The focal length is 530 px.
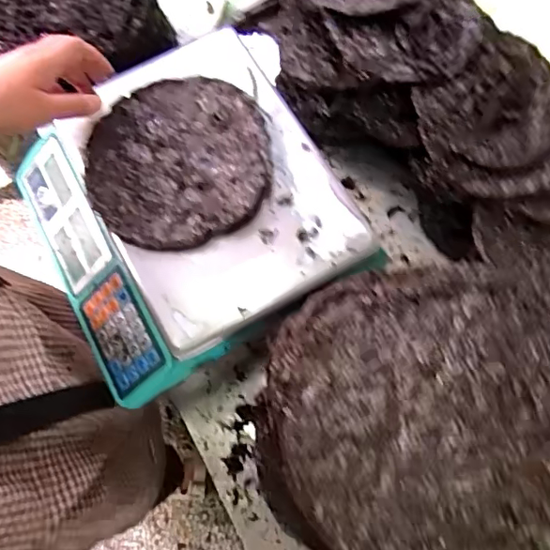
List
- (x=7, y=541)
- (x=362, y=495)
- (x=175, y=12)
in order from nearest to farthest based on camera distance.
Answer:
(x=362, y=495)
(x=7, y=541)
(x=175, y=12)

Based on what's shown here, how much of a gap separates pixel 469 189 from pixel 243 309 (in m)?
0.346

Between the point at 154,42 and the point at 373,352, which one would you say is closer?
the point at 373,352

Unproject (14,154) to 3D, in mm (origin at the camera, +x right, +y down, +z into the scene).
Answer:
(-721, -334, 1469)

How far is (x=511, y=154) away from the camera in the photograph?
65.3cm

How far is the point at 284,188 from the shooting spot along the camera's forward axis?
542mm

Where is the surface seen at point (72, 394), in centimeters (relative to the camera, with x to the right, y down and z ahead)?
(-19.4, 11.5, 51.0)

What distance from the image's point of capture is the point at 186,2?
2.742 ft

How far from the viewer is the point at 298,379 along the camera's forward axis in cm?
35.1

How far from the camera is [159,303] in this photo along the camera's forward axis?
514mm

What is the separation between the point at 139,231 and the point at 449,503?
36.5 cm

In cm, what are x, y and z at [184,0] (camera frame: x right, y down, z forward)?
(-14.3, -43.3, 83.7)

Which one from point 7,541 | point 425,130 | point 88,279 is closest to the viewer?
point 7,541

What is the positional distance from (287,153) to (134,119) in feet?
0.555

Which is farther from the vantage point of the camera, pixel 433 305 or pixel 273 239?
pixel 273 239

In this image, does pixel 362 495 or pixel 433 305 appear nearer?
pixel 362 495

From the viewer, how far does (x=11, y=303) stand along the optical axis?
50.7cm

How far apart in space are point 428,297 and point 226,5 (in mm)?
637

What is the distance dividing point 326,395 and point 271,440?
149mm

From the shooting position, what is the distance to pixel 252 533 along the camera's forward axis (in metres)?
0.621

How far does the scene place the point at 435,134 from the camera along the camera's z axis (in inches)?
25.81

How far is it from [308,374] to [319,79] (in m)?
0.494

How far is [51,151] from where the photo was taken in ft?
2.030
